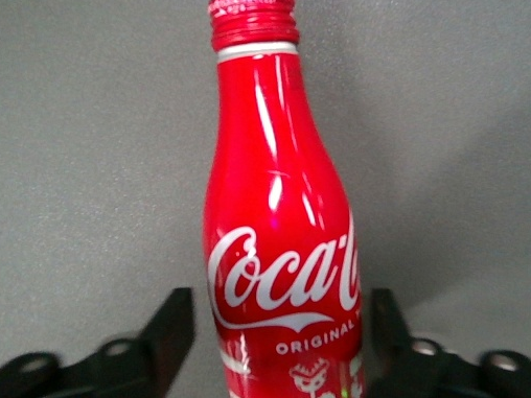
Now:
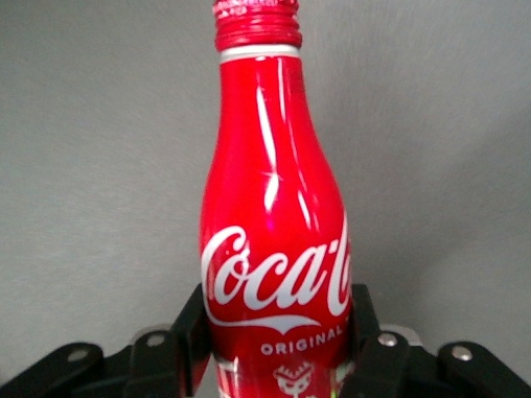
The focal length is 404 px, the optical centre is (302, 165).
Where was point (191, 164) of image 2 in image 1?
[138, 110]
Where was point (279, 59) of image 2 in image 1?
moved
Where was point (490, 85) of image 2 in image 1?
[511, 2]
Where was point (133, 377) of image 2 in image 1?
on the gripper
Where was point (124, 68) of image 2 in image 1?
out of view
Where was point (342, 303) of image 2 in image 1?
moved
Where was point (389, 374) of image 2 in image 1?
on the gripper
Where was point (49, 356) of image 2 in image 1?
on the gripper
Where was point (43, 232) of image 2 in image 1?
out of view
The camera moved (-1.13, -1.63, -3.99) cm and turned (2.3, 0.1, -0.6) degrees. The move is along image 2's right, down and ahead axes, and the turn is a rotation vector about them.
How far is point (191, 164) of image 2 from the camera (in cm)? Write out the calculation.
Match in image 1: (138, 110)
Lens distortion: small
Without the rotation = (138, 110) rotated by (-2.3, -0.1, 0.6) degrees = (138, 125)
Disparity in x = 138 − 191 = -53 px
Pixels from centre = 138 − 302 = -164 px
Depth = (focal length × move right − pixels from centre × move ahead) / disparity = (404 × (-1.13) − (-164) × (-3.99)) / (-53) = (-456.52 − 654.36) / (-53) = -1110.88 / (-53) = 21.0 cm
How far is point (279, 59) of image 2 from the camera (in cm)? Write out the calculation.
Match in image 1: it moved, so can't triangulate
Estimated depth ≈ 11.8 cm
